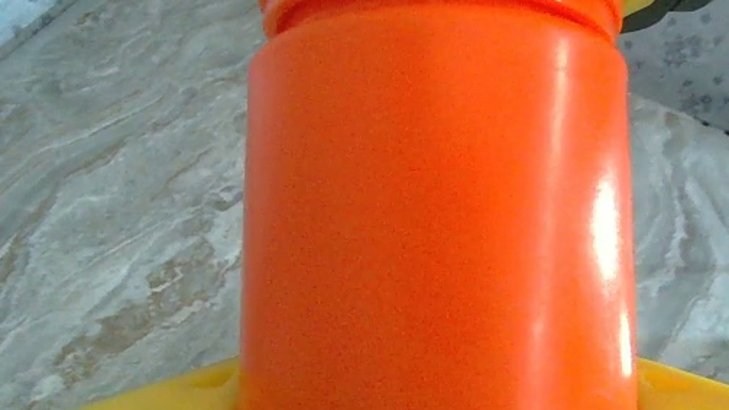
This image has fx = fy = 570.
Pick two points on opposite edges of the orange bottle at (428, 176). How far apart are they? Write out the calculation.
Physical size ≈ 4.6 cm
Opposite edges: (248, 176), (628, 176)
Apparent size = 628 - 248 = 380 px
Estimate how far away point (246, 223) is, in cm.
6.8
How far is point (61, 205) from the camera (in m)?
0.41
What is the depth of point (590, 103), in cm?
6.4
